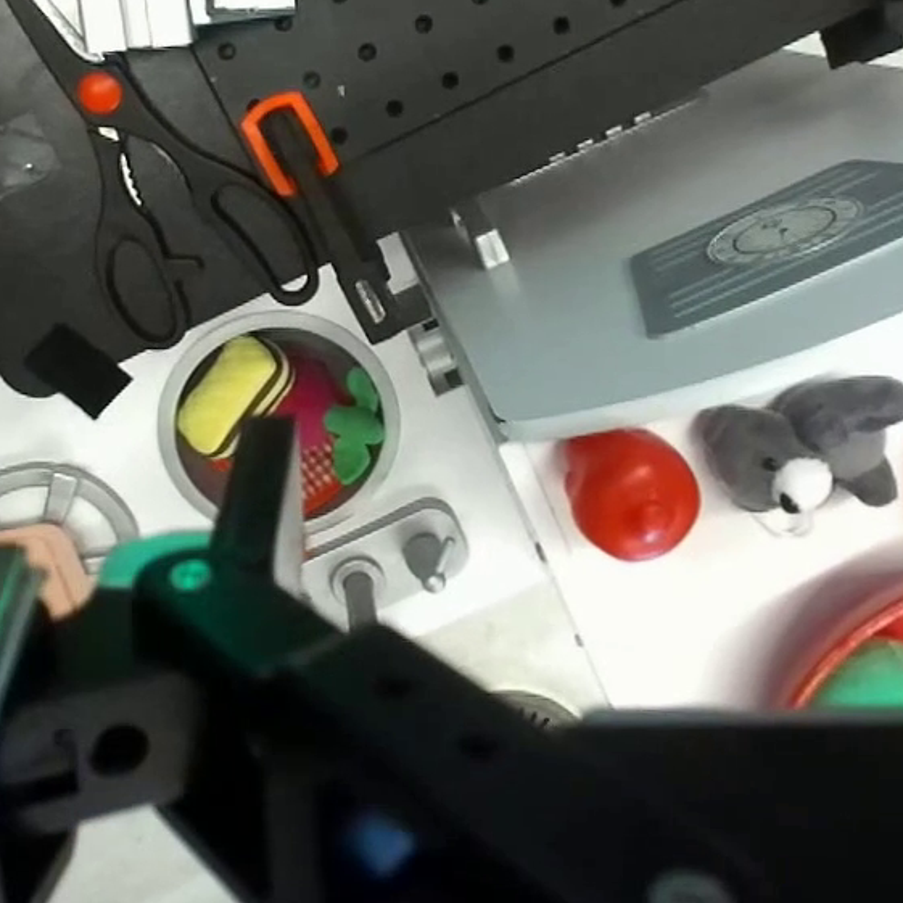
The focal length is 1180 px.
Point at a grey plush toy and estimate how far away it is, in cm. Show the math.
Location: (791, 448)
Edge pixels: (705, 457), (885, 439)
Apparent size = sqrt((885 - 705)^2 + (457 - 439)^2) = 181 px
True size: about 5.8 cm
Depth = focal length * true size / apparent size = 1180 * 5.8 / 181 = 37.8 cm
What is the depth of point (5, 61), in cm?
48.0
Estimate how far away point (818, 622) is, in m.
0.441
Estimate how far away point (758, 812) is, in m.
0.088
